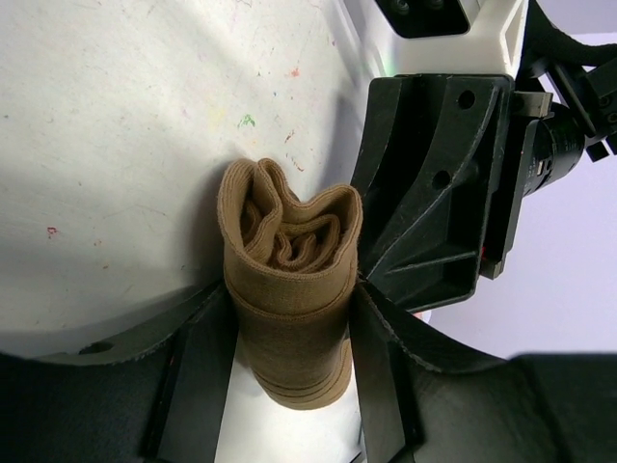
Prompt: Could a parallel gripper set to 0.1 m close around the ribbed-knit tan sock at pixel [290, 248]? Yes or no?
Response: Yes

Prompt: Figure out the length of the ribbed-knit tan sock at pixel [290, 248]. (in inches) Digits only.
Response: 3.4

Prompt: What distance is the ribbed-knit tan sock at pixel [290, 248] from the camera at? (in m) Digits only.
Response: 0.135

